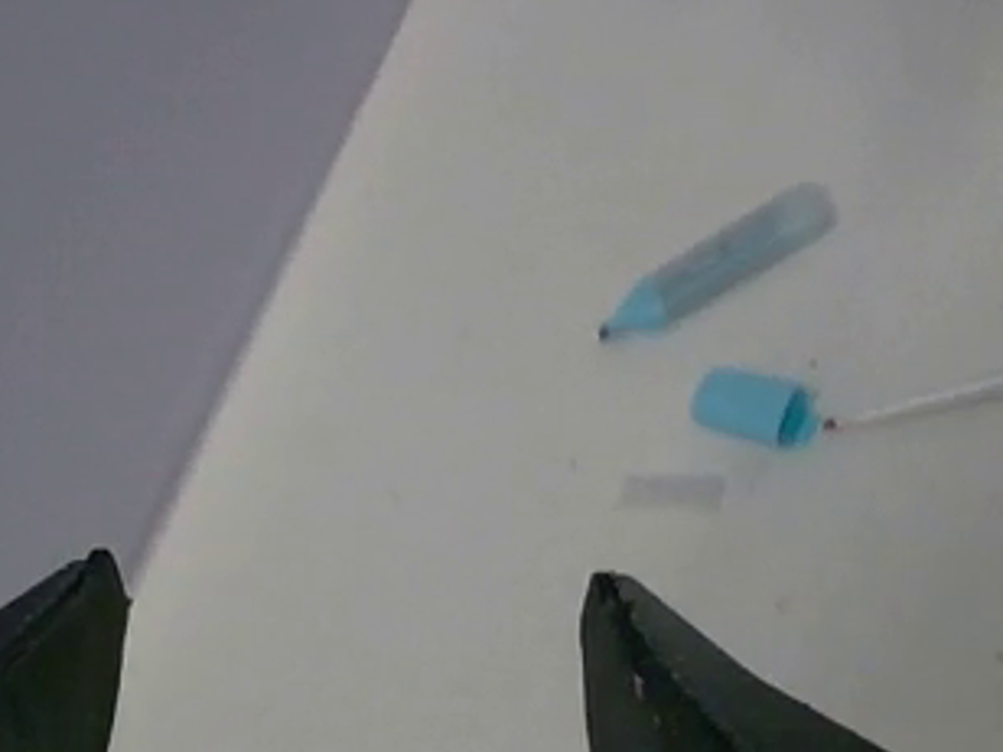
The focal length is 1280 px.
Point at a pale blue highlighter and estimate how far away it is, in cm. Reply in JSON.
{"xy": [792, 219], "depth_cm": 50.7}
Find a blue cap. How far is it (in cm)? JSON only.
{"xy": [766, 408], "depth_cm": 47.2}
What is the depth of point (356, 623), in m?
0.575
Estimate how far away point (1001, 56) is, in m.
0.488
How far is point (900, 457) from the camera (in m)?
0.449
